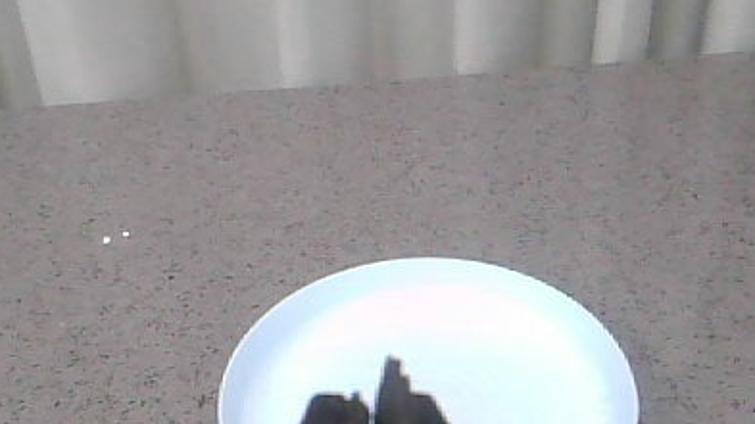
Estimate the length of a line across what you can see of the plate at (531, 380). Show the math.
True size: about 18.6 cm
Edges: (234, 353), (636, 419)
Size in the image = sqrt((636 - 234)^2 + (419 - 353)^2) = 407 px
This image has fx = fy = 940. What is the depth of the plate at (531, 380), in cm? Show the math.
Distance from the camera = focal length * true size / size in the image = 940 * 18.6 / 407 = 43.0 cm
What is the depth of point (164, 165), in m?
0.64
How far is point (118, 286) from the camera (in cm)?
53.0
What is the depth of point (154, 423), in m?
0.44
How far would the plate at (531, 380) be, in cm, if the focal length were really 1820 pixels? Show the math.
Distance from the camera = focal length * true size / size in the image = 1820 * 18.6 / 407 = 83.2 cm
